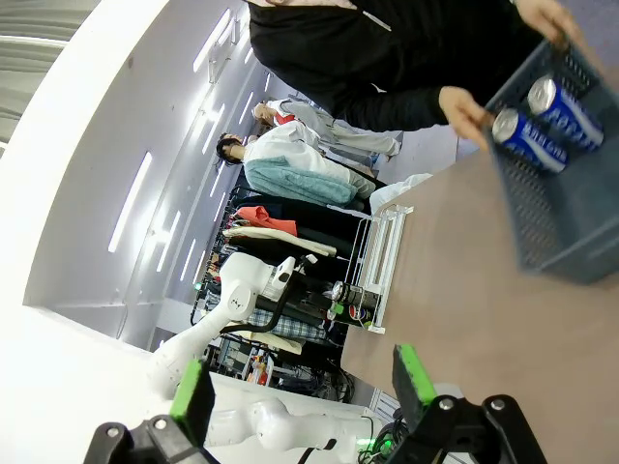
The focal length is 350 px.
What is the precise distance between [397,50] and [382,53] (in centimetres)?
2.9

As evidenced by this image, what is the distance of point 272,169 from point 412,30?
1.329 metres

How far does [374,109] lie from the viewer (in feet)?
2.257

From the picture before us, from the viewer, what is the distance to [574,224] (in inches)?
15.37

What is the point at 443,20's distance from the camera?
53.5 cm

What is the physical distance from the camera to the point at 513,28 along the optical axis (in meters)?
0.531

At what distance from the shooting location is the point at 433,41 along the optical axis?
0.568 metres

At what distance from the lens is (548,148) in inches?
15.89

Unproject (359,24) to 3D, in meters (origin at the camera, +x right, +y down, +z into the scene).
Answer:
(0.104, -0.415, 0.577)

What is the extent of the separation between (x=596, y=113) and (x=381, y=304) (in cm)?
70.6

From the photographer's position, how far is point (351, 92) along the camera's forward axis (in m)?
0.704

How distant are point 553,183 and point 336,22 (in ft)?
1.566

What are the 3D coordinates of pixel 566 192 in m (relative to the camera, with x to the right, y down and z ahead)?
(0.385, -0.074, 0.415)

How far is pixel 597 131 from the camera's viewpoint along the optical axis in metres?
0.340
